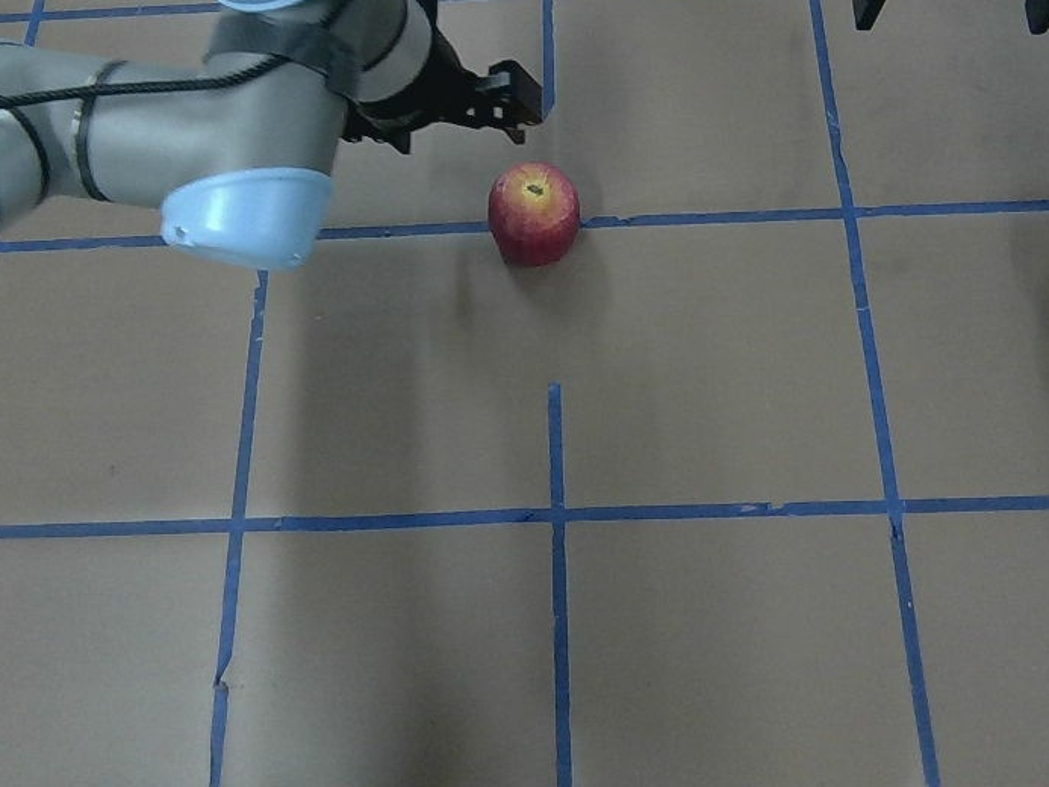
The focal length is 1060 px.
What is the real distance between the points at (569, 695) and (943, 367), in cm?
37.4
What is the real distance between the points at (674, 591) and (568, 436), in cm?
13.5
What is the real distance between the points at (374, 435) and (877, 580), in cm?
38.5
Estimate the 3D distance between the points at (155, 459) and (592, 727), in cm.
38.5
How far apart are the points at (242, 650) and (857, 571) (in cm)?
44.5
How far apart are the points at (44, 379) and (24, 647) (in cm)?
20.3
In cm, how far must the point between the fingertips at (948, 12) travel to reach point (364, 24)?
31.1
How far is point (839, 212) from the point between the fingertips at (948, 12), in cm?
32.9
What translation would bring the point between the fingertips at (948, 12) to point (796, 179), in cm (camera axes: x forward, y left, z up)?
32.8, -0.3, -6.9
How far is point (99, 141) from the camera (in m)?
0.518
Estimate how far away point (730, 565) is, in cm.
76.6
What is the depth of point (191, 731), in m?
0.740
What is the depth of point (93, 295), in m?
0.877
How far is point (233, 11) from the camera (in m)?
0.524
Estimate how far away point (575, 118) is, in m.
0.923
